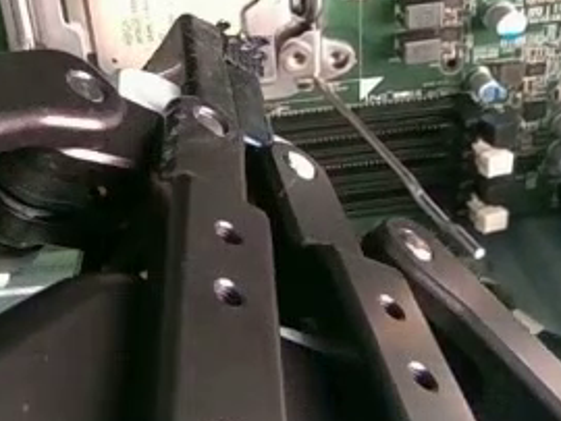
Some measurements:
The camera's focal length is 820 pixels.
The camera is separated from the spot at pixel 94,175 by 11 centimetres.
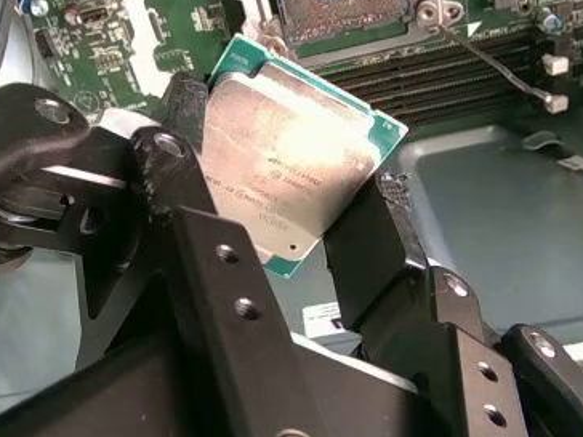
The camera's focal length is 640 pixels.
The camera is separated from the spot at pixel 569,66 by 30 centimetres.
